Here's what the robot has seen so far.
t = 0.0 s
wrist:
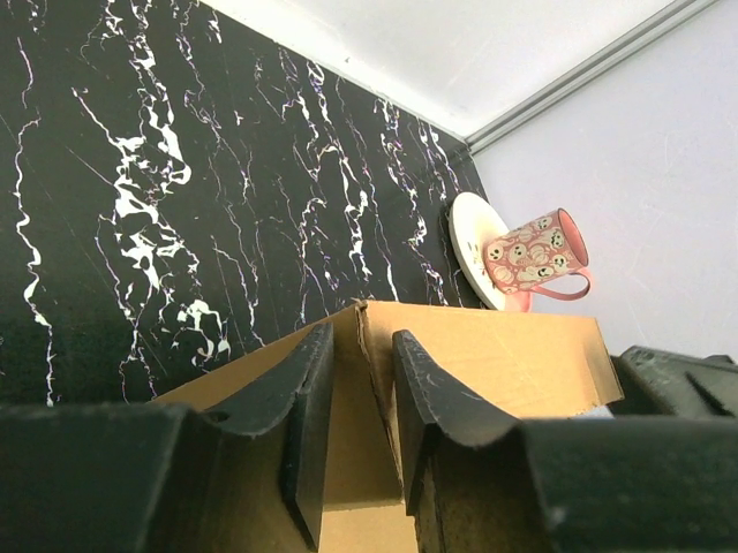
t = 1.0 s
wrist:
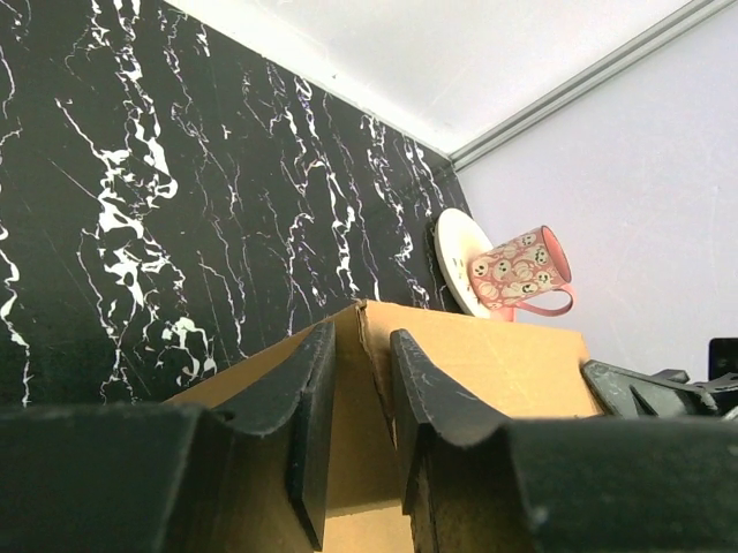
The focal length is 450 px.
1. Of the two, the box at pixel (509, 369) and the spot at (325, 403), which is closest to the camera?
spot at (325, 403)
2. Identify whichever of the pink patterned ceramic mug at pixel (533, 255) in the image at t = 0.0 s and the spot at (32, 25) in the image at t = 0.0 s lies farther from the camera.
pink patterned ceramic mug at pixel (533, 255) in the image at t = 0.0 s
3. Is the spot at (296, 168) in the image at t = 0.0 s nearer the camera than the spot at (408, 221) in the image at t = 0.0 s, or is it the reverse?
spot at (296, 168) in the image at t = 0.0 s
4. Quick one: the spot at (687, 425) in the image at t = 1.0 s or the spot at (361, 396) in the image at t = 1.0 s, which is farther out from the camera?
spot at (361, 396) in the image at t = 1.0 s
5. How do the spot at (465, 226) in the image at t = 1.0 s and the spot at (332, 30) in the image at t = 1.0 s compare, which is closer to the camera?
spot at (332, 30) in the image at t = 1.0 s
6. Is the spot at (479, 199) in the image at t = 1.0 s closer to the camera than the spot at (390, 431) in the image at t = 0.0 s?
no
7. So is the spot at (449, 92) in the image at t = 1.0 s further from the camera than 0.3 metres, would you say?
yes
